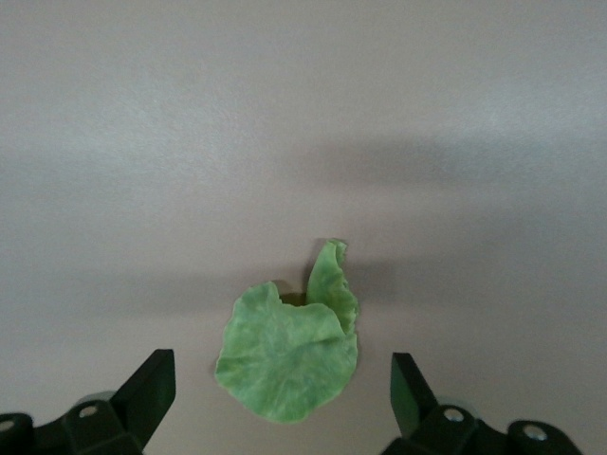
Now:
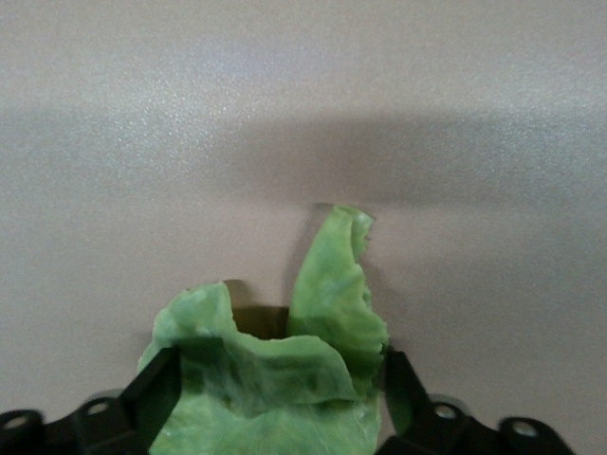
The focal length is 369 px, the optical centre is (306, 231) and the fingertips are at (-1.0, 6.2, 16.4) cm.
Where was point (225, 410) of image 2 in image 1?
[273, 351]
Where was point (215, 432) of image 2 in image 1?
[268, 365]
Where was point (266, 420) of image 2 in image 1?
[295, 355]
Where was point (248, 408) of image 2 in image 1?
[286, 348]
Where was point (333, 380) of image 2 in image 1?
[331, 326]
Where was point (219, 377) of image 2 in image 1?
[270, 333]
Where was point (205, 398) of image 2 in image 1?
[261, 346]
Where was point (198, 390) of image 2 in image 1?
[257, 342]
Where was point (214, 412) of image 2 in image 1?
[267, 353]
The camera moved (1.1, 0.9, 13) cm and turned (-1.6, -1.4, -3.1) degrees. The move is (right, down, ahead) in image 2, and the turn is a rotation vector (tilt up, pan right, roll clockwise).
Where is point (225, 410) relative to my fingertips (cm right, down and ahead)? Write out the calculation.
In image 1: (273, 351)
Lens distortion: small
Without the rotation = (273, 351) rotated by (1.6, 1.4, 3.1) degrees = (276, 338)
Shift in y = 338 − 410 = -72 px
Pixels from centre = 338 − 231 = 107 px
Depth = (focal length × move down − pixels from centre × move ahead) ÷ shift = (369 × 0.9 − 107 × 13) ÷ (-72) = (332.1 − 1391) ÷ (-72) = -1058.9 ÷ (-72) = 14.7 cm
Right of the camera = (x − centre x) × depth ÷ focal length = (225 − 306) × 14.7 ÷ 369 = -3.2 cm
Down from the camera = (y − centre y) × depth ÷ focal length = (410 − 231) × 14.7 ÷ 369 = 7.1 cm
From the fingertips = (right, down, depth) − fingertips = (-3.2, 7.1, 14.7) − (-1.0, 6.2, 16.4) = (-2.2, 0.9, -1.7) cm
Between the fingers? maybe
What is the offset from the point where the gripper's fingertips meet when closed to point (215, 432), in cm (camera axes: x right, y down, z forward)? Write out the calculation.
In image 1: (268, 365)
Lens distortion: small
Without the rotation = (268, 365) rotated by (1.6, 1.4, 3.1) degrees = (271, 351)
Shift in y = 351 − 432 = -81 px
Pixels from centre = 351 − 231 = 120 px
Depth = (focal length × move down − pixels from centre × move ahead) ÷ shift = (369 × 0.9 − 120 × 13) ÷ (-81) = (332.1 − 1560) ÷ (-81) = -1227.9 ÷ (-81) = 15.2 cm
Right of the camera = (x − centre x) × depth ÷ focal length = (215 − 306) × 15.2 ÷ 369 = -3.7 cm
Down from the camera = (y − centre y) × depth ÷ focal length = (432 − 231) × 15.2 ÷ 369 = 8.3 cm
From the fingertips = (right, down, depth) − fingertips = (-3.7, 8.3, 15.2) − (-1.0, 6.2, 16.4) = (-2.7, 2.1, -1.2) cm
Between the fingers? no
